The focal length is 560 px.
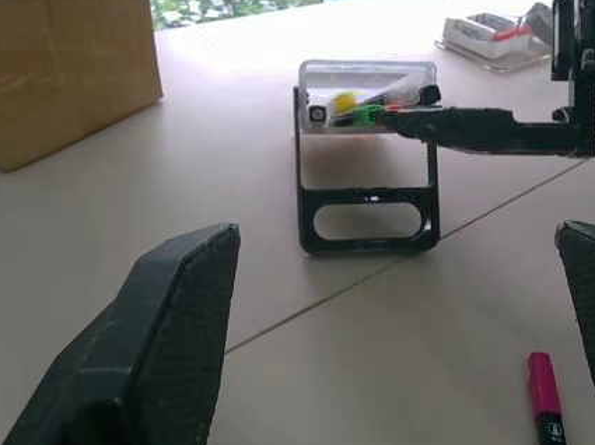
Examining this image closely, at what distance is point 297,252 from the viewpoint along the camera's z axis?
1.015ft

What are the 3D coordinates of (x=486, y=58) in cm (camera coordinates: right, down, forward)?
(19.2, -16.9, 53.7)

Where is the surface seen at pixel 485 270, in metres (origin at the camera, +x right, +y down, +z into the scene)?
(0.105, 0.027, 0.298)

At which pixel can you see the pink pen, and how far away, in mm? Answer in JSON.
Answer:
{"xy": [552, 430], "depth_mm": 213}

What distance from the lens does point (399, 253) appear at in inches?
12.20

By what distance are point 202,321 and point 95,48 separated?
0.36m

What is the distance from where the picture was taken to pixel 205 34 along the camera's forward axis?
59.4cm

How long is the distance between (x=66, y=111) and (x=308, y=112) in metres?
0.18

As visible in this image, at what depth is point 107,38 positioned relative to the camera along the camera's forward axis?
1.302ft

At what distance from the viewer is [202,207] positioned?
343 millimetres

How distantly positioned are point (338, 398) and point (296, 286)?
7.1 centimetres

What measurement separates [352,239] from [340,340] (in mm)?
64

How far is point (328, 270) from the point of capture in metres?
0.30

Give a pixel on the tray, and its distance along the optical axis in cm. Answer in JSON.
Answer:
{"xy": [367, 94], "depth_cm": 31.1}

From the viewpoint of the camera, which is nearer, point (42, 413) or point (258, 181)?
point (42, 413)

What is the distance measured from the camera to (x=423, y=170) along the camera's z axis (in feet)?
1.23

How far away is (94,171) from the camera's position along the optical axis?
376 mm

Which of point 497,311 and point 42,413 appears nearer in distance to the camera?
point 42,413

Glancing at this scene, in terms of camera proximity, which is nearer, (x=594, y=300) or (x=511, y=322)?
(x=594, y=300)
